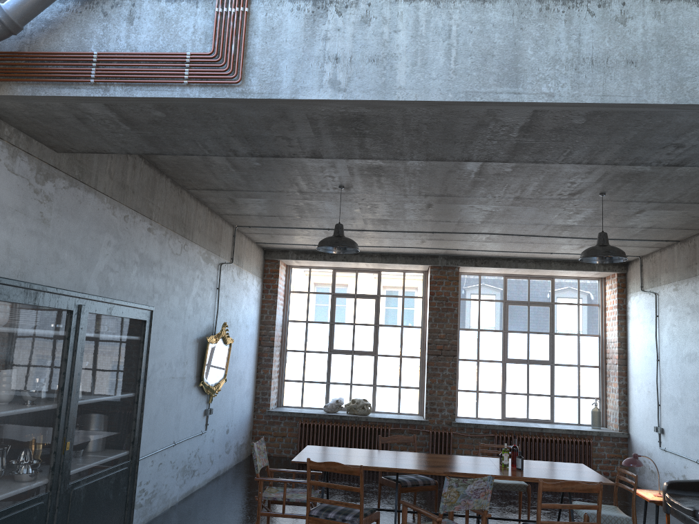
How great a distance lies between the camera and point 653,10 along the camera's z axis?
11.3 ft

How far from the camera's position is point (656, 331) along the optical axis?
387 inches

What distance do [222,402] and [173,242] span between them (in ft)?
10.9

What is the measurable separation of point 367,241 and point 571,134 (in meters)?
6.84

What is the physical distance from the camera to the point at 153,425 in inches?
272

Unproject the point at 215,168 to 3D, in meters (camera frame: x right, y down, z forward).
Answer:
(-1.46, -1.02, 6.69)

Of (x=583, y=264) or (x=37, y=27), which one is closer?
(x=37, y=27)

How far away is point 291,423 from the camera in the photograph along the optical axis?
37.7 feet

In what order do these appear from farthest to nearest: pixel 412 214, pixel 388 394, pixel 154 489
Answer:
pixel 388 394, pixel 412 214, pixel 154 489

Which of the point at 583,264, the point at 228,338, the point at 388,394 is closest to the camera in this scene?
the point at 228,338

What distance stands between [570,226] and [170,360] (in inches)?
223

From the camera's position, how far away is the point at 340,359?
12359mm

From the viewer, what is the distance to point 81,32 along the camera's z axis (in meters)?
3.73

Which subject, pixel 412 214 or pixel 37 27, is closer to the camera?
pixel 37 27

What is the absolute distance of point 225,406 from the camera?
9.70 meters

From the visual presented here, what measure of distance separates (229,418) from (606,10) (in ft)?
27.3

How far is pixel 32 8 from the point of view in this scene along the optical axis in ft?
11.7

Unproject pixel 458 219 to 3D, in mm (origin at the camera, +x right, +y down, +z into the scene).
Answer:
(1509, -594, 8503)

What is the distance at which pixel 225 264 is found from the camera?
9.29 metres

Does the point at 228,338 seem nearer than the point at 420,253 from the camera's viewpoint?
Yes

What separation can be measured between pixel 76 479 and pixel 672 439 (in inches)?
331

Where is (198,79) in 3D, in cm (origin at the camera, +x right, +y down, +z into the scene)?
(-89, -108, 361)

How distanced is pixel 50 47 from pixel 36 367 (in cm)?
195
